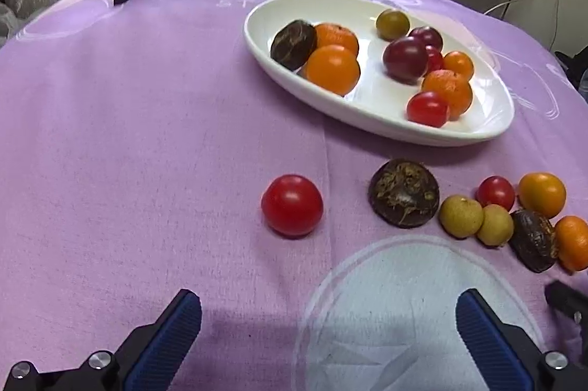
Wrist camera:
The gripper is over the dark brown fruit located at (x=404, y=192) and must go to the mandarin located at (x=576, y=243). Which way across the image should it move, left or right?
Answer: right
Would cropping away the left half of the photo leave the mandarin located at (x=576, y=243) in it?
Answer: yes
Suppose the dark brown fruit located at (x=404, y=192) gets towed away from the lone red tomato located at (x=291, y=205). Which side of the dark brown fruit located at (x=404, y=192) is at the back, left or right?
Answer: left
